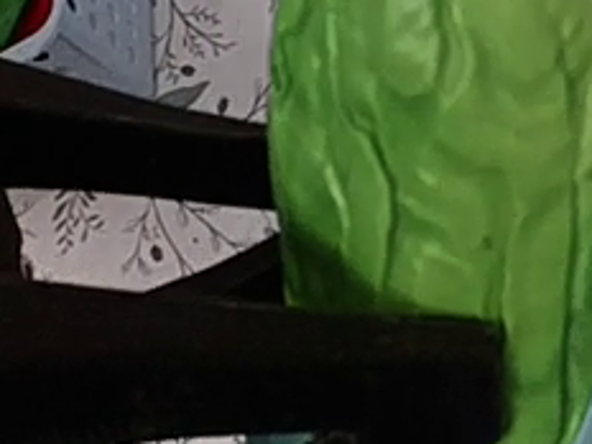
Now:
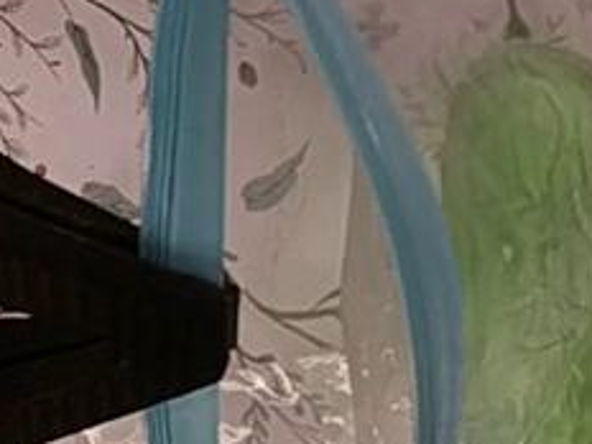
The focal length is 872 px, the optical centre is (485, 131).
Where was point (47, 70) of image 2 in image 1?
hidden
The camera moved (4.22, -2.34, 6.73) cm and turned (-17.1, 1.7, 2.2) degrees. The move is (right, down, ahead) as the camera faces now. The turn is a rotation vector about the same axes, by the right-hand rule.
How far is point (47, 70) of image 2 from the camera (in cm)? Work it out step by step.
Same point in image 1: hidden, so can't triangulate
Depth by eye ≈ 27.1 cm
